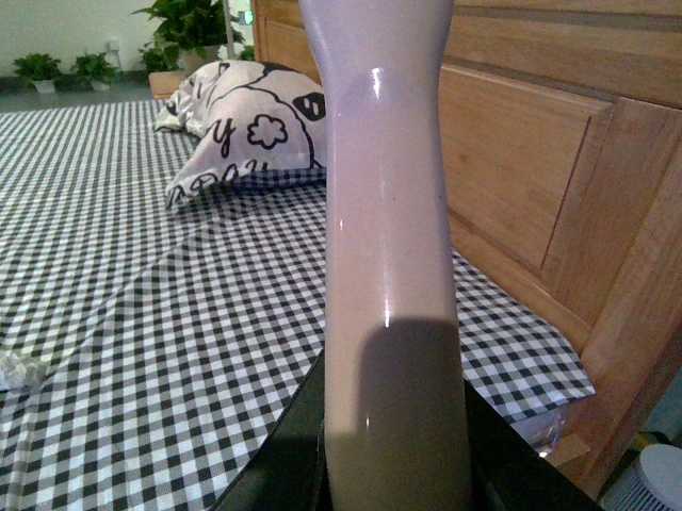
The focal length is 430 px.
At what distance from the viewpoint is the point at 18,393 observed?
40.4 cm

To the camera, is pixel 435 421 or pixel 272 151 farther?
pixel 272 151

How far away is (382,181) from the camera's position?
0.080 meters

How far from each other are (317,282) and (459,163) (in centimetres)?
26.2

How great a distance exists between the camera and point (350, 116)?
88mm

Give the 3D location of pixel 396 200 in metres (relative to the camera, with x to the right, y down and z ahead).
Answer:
(0.010, -0.011, 0.079)

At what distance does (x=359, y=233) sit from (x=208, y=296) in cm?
48.4

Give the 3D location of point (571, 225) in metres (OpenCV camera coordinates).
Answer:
(0.242, -0.037, 0.443)

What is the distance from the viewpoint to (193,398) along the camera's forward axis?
401 millimetres

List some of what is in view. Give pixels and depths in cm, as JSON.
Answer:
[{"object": "pale handle", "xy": [389, 160], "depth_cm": 8.2}]

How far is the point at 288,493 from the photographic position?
2.44 inches

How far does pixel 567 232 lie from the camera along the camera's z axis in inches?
17.70

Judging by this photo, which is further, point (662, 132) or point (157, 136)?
point (157, 136)

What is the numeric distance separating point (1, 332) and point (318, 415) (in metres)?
0.553

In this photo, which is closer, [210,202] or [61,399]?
[61,399]

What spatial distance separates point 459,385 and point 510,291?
0.513 meters

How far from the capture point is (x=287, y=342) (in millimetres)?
467

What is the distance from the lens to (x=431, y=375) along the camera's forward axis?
0.069 meters
